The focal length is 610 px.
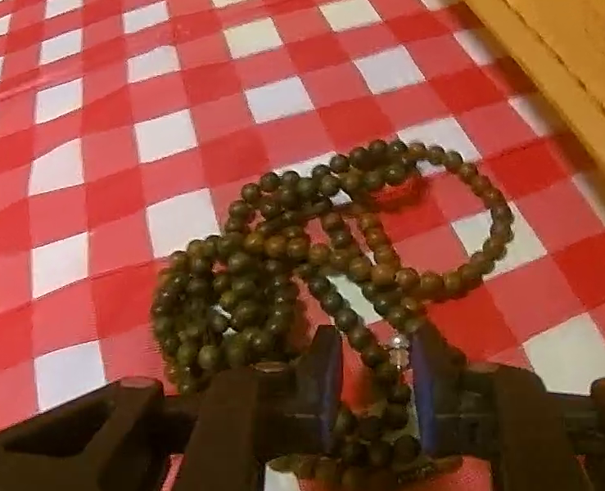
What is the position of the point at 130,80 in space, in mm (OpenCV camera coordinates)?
(-91, -83, 299)

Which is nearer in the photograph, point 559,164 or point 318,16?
point 559,164

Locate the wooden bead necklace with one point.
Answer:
[332, 238]

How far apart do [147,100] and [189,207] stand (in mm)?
77

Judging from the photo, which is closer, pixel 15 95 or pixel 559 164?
pixel 559 164

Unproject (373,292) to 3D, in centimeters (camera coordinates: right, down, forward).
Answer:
(2.4, 1.6, 20.7)

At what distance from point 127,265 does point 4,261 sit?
61 millimetres

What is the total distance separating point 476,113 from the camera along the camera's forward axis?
0.836ft

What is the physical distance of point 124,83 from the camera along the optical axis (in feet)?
0.980

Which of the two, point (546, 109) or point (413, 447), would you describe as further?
point (546, 109)

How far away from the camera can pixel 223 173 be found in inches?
9.94

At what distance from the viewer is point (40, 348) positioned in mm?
214

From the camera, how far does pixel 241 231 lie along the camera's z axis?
231 mm

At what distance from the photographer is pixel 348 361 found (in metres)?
0.195

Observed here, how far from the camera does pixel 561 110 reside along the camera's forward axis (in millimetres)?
184

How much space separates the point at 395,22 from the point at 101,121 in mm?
158

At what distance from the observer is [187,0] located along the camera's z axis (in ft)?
1.115

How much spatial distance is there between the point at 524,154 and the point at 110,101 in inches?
7.87
